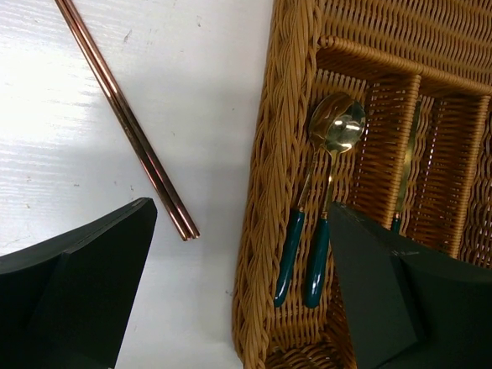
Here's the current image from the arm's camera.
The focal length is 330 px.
Distance from the fingertips to the chopsticks at 122,113: 4.7 in.
